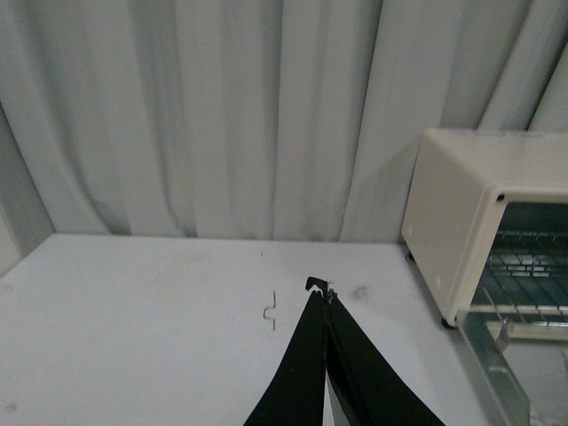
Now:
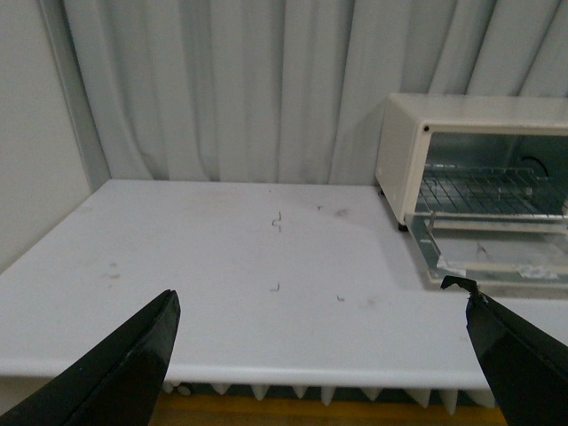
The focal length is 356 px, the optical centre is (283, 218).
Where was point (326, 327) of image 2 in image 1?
hidden
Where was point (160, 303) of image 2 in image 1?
on the gripper
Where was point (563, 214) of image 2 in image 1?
out of view
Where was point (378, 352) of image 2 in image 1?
hidden
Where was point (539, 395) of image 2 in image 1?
on the gripper
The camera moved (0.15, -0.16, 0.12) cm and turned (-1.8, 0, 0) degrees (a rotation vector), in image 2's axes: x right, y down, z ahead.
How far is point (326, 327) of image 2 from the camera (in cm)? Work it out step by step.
Match in image 1: hidden, so can't triangulate
Depth ~ 42.4 cm
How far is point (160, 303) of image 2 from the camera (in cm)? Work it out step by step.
Match in image 1: it moves with the camera, so can't triangulate
Depth ~ 9.1 cm
